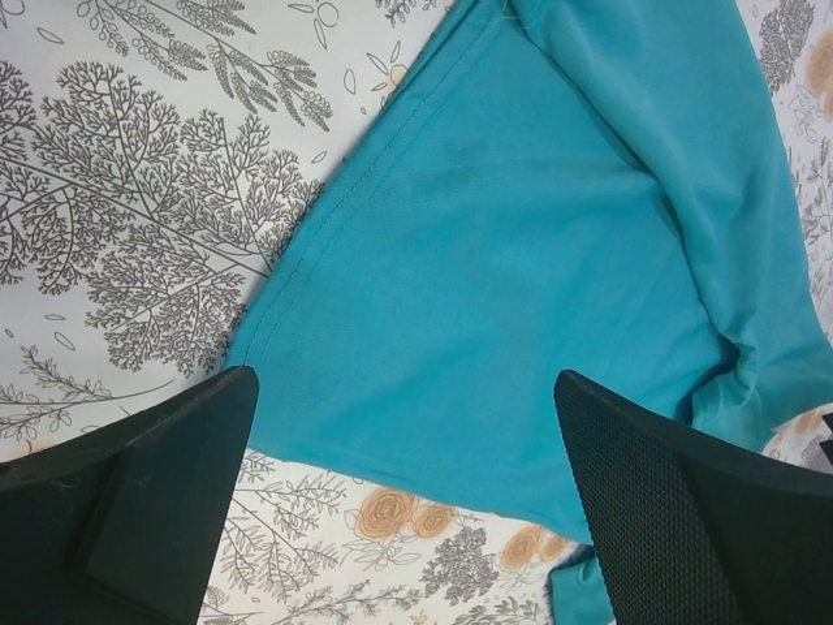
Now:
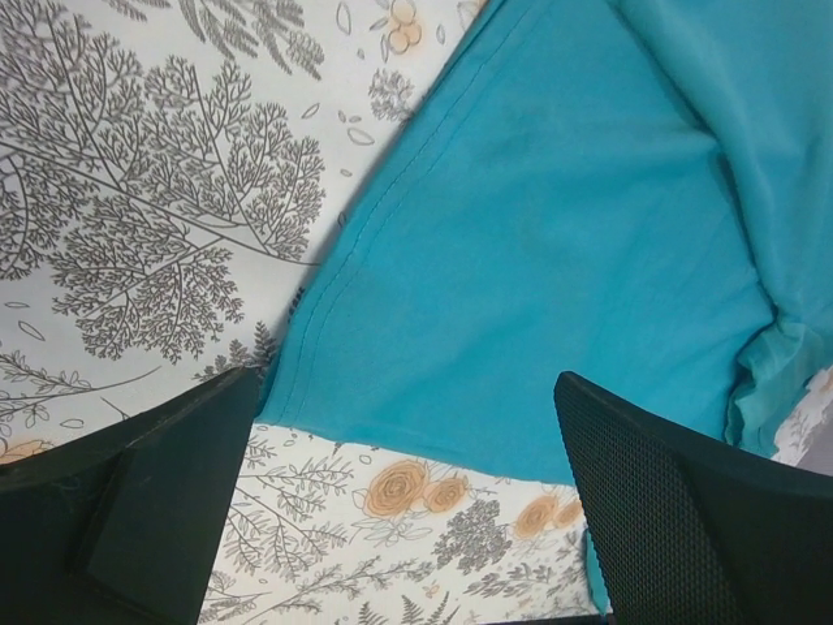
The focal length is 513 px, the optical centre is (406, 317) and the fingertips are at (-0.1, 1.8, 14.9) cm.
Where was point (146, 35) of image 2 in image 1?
[185, 92]
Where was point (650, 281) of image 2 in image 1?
[599, 315]
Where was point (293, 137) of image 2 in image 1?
[303, 179]
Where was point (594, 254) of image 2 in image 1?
[541, 285]
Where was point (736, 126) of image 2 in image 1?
[672, 165]
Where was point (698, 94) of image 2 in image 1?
[632, 134]
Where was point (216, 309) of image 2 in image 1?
[228, 328]
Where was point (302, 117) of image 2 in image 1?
[312, 162]
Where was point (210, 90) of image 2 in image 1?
[234, 138]
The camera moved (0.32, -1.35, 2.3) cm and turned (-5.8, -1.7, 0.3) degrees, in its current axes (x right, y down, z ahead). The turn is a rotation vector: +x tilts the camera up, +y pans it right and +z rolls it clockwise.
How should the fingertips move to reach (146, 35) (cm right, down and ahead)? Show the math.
In image 1: (185, 92)
Lens distortion: small
Without the rotation = (185, 92) rotated by (5.8, 1.7, -0.3) degrees = (191, 32)
Disparity in x = 191 - 146 = 45 px
Pixels from centre = 191 - 406 = -215 px
Depth = (focal length · move right - pixels from centre · move ahead) / disparity = (513 · 0.32 - (-215) · 2.3) / 45 = (164.16 - (-494.5)) / 45 = 658.66 / 45 = 14.6 cm
Right of the camera = (x - centre x) · depth / focal length = (146 - 406) · 14.6 / 513 = -7.4 cm
Down from the camera = (y - centre y) · depth / focal length = (35 - 317) · 14.6 / 513 = -8.0 cm
From the fingertips = (right, down, depth) - fingertips = (-7.4, -8.0, 14.6) - (-0.1, 1.8, 14.9) = (-7.3, -9.8, -0.3) cm
Between the fingers? no
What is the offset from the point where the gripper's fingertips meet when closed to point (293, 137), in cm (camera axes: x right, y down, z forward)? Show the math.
In image 1: (303, 179)
Lens distortion: small
Without the rotation = (303, 179) rotated by (5.8, 1.7, -0.3) degrees = (315, 123)
Disparity in x = 315 - 293 = 22 px
Pixels from centre = 315 - 406 = -91 px
Depth = (focal length · move right - pixels from centre · move ahead) / disparity = (513 · 0.32 - (-91) · 2.3) / 22 = (164.16 - (-209.3)) / 22 = 373.46 / 22 = 17.0 cm
Right of the camera = (x - centre x) · depth / focal length = (293 - 406) · 17.0 / 513 = -3.7 cm
Down from the camera = (y - centre y) · depth / focal length = (137 - 317) · 17.0 / 513 = -6.0 cm
From the fingertips = (right, down, depth) - fingertips = (-3.7, -6.0, 17.0) - (-0.1, 1.8, 14.9) = (-3.6, -7.8, 2.1) cm
Between the fingers? no
